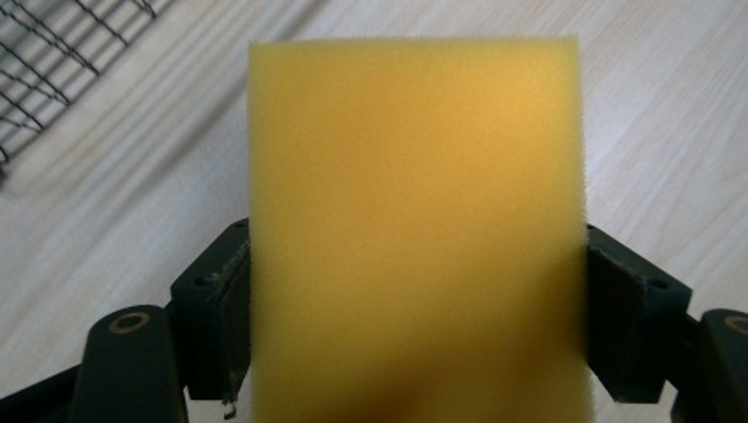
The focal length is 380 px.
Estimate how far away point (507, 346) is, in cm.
7.7
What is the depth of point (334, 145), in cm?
7.6
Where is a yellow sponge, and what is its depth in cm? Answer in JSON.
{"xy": [415, 231], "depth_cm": 7.6}
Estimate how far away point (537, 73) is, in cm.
7.7
